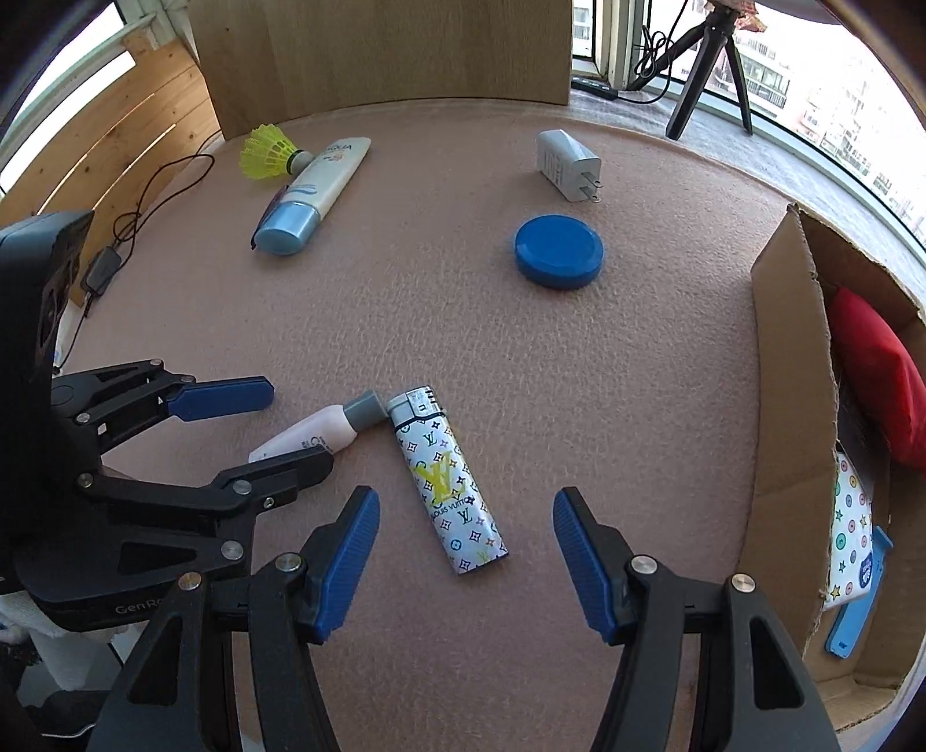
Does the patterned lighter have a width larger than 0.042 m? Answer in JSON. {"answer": false}
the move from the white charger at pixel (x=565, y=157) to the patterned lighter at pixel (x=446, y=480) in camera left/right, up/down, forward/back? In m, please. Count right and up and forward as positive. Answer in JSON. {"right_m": -0.070, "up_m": -0.184, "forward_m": -0.037}
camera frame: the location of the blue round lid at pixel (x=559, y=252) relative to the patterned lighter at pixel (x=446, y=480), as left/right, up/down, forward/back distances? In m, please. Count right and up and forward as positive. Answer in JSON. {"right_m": 0.057, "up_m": 0.111, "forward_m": 0.033}
